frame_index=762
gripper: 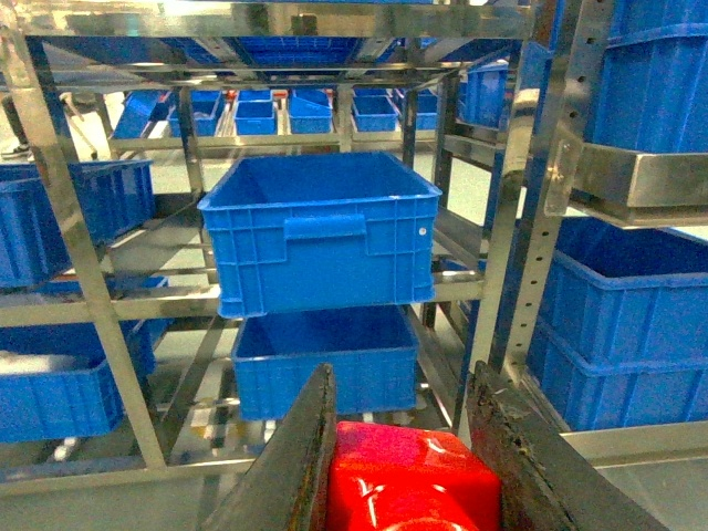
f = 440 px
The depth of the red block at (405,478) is 7.9 cm.
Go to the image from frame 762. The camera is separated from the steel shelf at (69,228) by 63.5 cm.
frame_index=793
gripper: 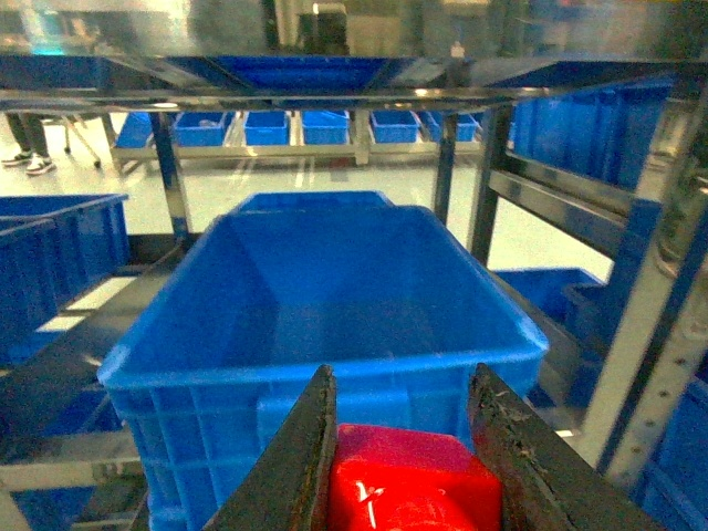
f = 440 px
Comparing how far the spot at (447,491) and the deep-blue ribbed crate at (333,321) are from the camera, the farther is the deep-blue ribbed crate at (333,321).
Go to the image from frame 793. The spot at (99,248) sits 101.0 cm from the camera.
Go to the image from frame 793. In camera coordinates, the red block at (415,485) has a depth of 7.4 cm.
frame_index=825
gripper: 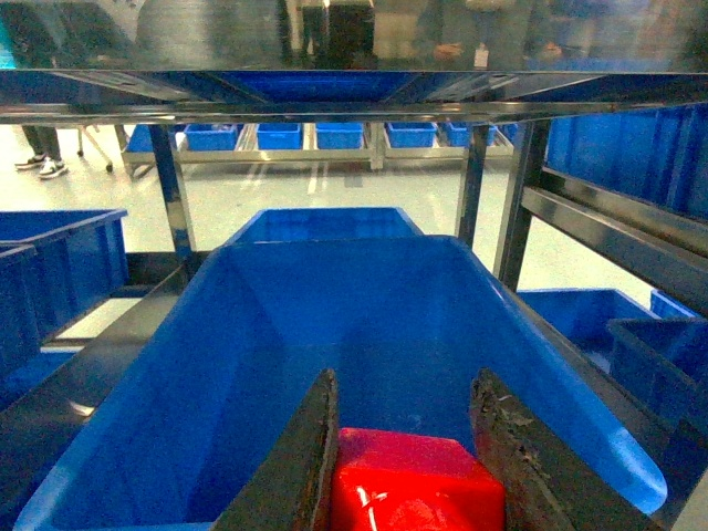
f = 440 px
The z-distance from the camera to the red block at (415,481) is 7.6 cm.
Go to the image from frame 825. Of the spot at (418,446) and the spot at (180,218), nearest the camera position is the spot at (418,446).
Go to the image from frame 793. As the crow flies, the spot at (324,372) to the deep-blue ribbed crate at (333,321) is 61.9 cm.
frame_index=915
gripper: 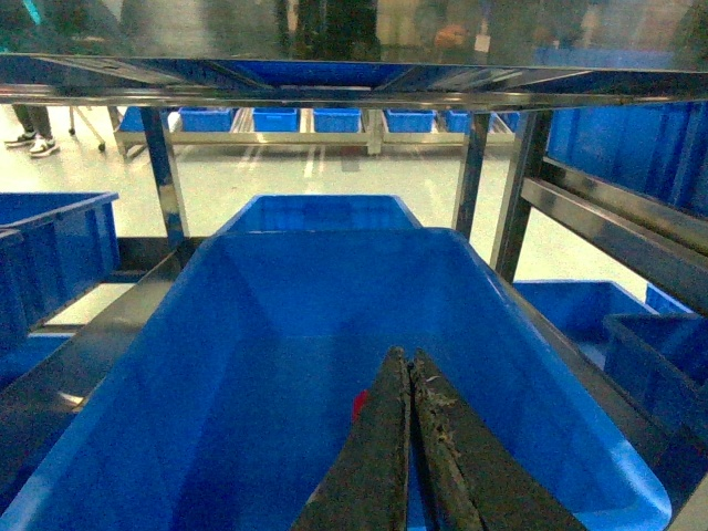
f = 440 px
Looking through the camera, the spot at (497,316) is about 42.4 cm away.
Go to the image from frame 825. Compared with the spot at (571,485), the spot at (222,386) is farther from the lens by 46.4 cm.
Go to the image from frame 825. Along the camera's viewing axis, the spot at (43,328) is 73.4 cm out.
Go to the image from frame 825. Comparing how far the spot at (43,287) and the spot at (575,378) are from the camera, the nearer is the spot at (575,378).
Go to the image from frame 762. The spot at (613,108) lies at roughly 64.8 cm from the camera.
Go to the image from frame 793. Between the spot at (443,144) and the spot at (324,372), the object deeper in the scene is the spot at (443,144).
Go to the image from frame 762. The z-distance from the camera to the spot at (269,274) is 60.5 cm.
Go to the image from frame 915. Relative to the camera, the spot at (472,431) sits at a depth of 7.3 cm.
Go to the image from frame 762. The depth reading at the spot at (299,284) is 61.8 cm.
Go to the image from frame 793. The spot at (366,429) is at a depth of 9.3 cm.
